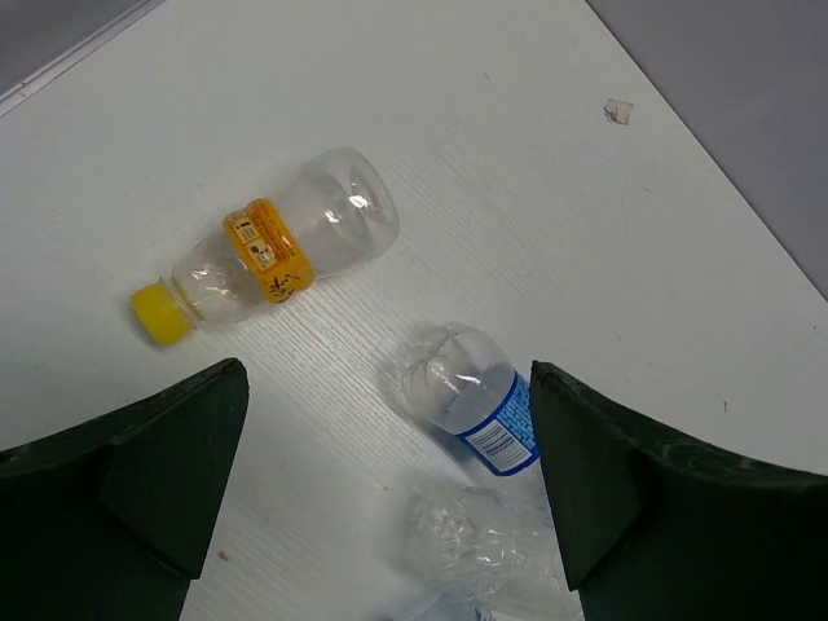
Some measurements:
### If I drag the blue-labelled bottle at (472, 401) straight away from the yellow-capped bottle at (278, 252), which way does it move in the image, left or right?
right

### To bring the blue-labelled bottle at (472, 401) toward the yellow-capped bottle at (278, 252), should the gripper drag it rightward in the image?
no

